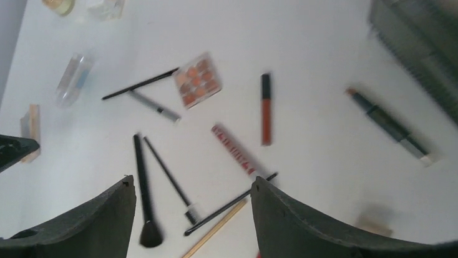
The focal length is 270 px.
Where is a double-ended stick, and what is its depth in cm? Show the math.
Position in the image: (392, 125)
Opposite edges: (349, 89), (429, 161)
Span in pixels = sqrt((429 - 349)**2 + (161 - 89)**2) = 108 px
Physical span ~ 11.7 cm
Distance from the camera = focal length * physical span / span in pixels = 270 * 11.7 / 108 = 29.2 cm
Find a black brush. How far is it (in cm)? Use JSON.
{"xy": [144, 188], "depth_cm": 44.0}
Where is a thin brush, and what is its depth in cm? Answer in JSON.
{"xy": [170, 175], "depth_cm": 43.1}
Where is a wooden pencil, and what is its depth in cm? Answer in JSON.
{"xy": [209, 235], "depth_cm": 38.3}
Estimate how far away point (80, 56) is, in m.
0.54
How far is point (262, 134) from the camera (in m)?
0.37
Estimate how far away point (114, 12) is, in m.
0.56
